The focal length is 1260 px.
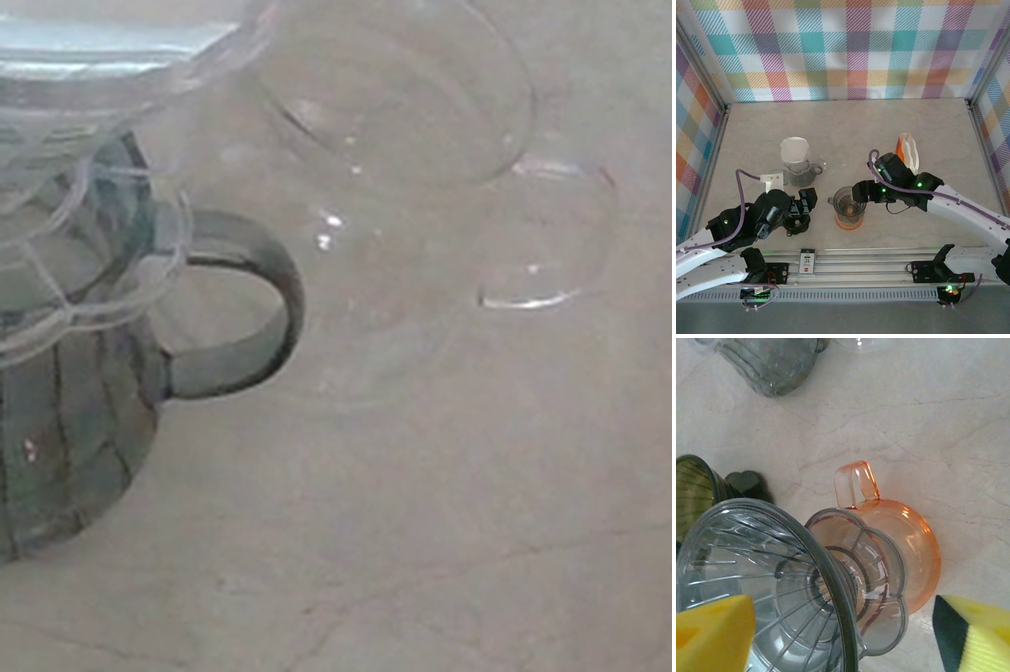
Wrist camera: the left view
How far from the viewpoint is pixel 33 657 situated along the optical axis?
12.27 inches

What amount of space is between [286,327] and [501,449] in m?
0.095

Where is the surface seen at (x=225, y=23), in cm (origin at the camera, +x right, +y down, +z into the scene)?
(-1.6, -4.5, 19.2)

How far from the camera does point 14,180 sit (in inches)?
9.29

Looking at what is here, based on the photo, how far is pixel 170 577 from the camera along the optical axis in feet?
1.095

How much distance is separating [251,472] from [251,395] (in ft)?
0.084

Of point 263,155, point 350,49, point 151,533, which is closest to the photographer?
point 151,533

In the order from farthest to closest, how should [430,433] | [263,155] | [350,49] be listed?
[350,49]
[263,155]
[430,433]

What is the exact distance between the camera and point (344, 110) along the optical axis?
450 mm

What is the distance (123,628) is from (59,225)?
0.376 feet

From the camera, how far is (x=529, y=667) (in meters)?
0.351

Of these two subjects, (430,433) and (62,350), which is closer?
(62,350)

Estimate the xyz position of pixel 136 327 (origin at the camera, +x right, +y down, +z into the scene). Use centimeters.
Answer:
(-4.8, -0.1, 31.5)

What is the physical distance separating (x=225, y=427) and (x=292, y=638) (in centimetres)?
6.6

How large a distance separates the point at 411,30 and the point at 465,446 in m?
0.176

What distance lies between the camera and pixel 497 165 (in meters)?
0.459

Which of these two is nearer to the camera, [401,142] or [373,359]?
[373,359]

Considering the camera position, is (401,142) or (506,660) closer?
(506,660)

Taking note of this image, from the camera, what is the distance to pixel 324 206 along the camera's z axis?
16.63 inches

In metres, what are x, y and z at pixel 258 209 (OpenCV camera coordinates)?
(-0.024, -0.039, 0.413)

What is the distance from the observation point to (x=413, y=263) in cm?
42.1

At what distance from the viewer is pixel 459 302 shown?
41.8 centimetres
